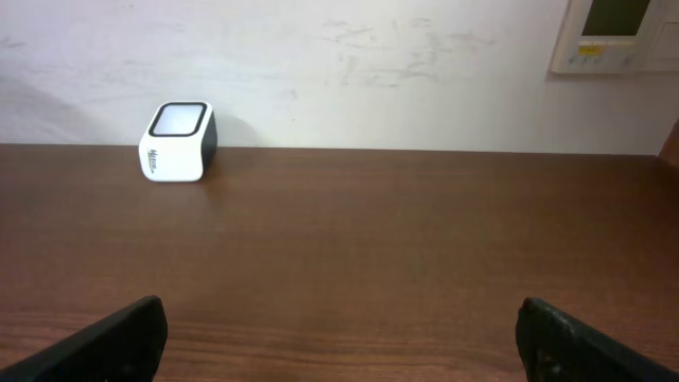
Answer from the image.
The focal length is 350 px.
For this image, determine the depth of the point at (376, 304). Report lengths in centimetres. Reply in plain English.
The point at (376, 304) is at a depth of 31.9 centimetres.
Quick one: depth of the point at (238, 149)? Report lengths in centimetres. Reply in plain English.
The point at (238, 149) sits 62.7 centimetres from the camera.
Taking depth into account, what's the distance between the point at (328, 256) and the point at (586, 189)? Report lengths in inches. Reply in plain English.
The straight-line distance between the point at (328, 256) and the point at (586, 189) is 16.4 inches.
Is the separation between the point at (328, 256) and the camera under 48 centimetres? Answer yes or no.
yes
